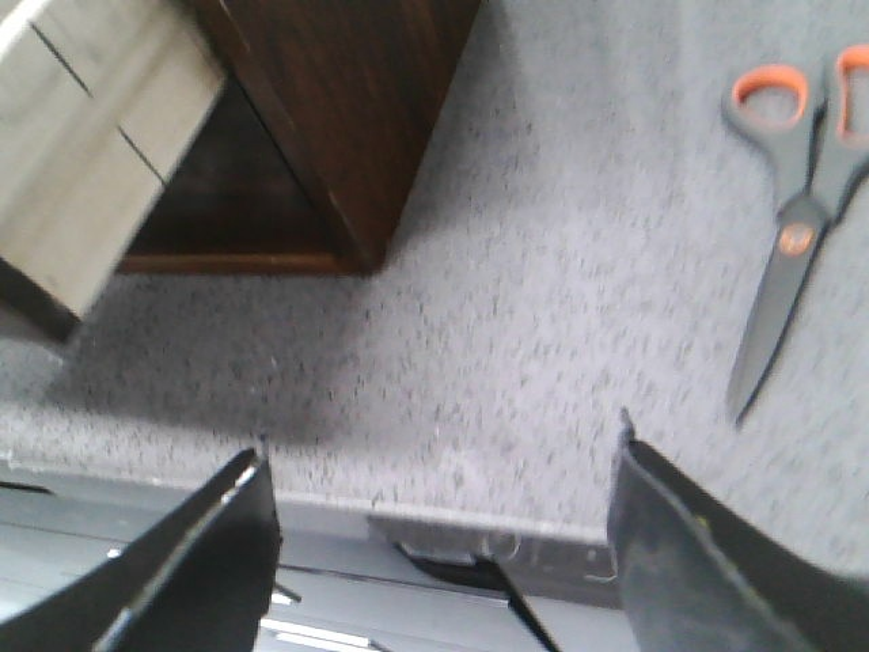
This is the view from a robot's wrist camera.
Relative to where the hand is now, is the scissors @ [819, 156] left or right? Right
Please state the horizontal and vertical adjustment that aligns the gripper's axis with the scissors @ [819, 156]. Right: 168 millimeters, up: 31 millimeters
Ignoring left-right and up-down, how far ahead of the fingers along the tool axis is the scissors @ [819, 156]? 196 millimeters
